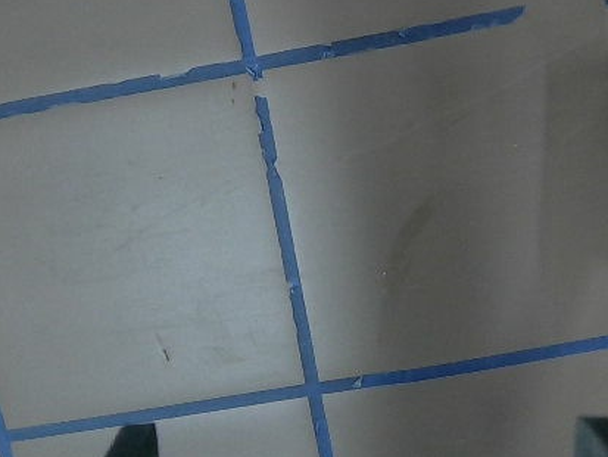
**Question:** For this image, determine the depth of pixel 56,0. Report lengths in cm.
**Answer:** 45.2 centimetres

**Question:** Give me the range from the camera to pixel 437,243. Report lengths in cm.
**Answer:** 48.2 centimetres

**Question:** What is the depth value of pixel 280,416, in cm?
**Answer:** 51.6 centimetres

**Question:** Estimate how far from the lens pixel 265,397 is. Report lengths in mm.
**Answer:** 513 millimetres

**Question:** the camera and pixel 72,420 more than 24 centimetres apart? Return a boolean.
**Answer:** true

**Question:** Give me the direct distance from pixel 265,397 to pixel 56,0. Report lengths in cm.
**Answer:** 31.5 centimetres

